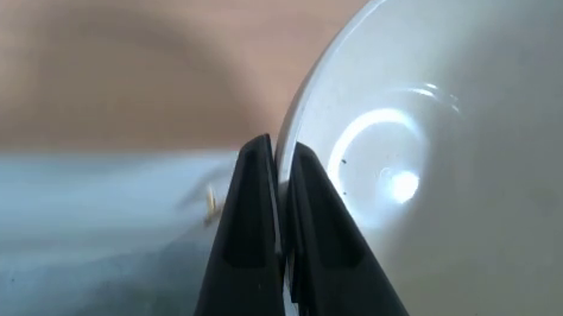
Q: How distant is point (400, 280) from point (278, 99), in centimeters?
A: 17.0
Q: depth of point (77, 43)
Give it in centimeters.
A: 23.9
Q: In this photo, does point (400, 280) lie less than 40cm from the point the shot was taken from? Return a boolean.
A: True
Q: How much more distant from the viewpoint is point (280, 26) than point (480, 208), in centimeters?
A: 15.7
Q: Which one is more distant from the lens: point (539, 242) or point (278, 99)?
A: point (278, 99)
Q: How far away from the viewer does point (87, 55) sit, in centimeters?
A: 23.9
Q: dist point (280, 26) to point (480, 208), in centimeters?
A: 22.4
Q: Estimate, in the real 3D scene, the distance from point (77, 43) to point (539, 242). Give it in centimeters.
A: 26.9
